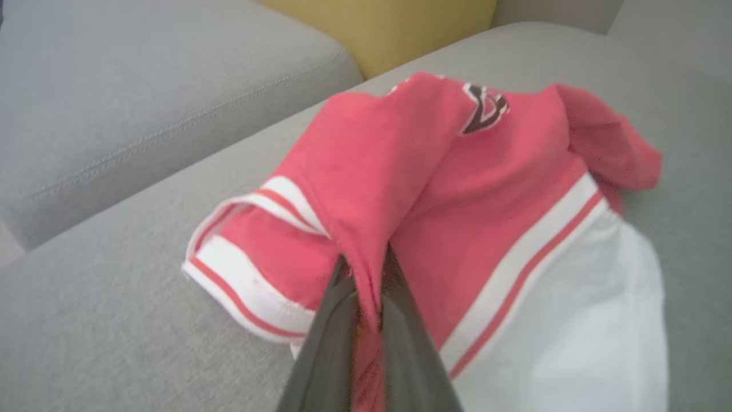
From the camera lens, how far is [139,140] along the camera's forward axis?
0.340 meters

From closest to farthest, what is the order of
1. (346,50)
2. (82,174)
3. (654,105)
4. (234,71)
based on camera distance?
(654,105) → (82,174) → (234,71) → (346,50)

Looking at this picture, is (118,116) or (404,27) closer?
(118,116)

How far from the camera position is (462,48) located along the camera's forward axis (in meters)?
0.386

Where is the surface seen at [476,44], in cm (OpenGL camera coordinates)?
(16.0, 25.2, -39.8)

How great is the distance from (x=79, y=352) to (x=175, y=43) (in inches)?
19.07

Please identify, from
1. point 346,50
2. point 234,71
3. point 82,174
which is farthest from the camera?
point 346,50

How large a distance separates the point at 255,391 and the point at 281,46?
49.2 centimetres

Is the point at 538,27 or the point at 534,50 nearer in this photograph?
the point at 534,50

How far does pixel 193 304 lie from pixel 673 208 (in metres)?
0.331

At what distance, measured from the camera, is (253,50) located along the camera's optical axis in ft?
1.427

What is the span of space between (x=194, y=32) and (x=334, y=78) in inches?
9.93

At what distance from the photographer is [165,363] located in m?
0.140

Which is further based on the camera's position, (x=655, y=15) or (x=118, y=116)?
(x=655, y=15)

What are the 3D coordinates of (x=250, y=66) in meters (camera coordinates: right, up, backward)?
(-0.174, 0.229, -0.414)

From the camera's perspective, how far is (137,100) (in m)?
0.359

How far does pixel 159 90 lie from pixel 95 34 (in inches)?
12.42

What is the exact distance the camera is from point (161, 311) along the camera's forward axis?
0.158 m

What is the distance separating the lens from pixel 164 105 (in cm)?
36.1

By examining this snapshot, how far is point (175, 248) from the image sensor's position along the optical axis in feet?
0.613

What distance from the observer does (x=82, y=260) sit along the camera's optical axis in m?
0.190

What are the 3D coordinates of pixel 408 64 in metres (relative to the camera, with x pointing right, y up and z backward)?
(0.058, 0.208, -0.375)

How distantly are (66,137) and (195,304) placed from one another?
1.150 feet
